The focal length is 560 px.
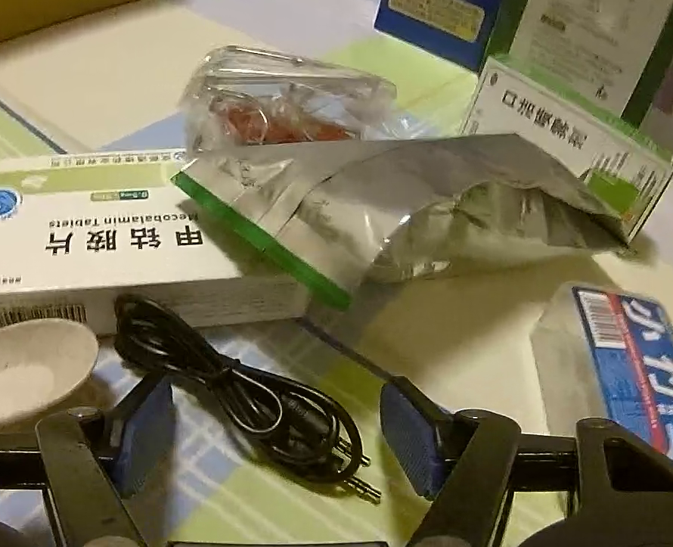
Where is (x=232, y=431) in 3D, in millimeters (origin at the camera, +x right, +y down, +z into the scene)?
(-29, 45, 155)

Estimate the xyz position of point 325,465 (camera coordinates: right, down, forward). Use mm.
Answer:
(-2, 52, 149)

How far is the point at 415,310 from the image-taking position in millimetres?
205

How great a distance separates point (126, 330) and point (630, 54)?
0.333 metres

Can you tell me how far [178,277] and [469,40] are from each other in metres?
0.304

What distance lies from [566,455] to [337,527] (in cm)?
7.7

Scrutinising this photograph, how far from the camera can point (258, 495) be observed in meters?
0.143

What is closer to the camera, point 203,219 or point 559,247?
point 203,219

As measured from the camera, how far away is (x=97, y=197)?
173 mm

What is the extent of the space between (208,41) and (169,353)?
0.797 feet

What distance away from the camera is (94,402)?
0.141 meters

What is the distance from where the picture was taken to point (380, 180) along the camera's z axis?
0.499ft

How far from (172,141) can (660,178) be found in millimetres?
229

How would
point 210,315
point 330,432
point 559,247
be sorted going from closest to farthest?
point 330,432, point 210,315, point 559,247

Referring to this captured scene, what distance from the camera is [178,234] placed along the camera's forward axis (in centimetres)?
17.0

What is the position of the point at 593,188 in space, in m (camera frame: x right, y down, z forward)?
(0.127, -0.040, 0.256)

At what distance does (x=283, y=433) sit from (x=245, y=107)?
0.344ft

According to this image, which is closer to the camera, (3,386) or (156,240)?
(3,386)

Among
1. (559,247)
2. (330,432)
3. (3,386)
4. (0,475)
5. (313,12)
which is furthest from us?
(313,12)

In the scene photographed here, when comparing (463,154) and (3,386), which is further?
(463,154)

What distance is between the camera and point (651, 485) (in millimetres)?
75

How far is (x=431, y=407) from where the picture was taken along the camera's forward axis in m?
0.115

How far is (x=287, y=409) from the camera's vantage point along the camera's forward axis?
0.489ft
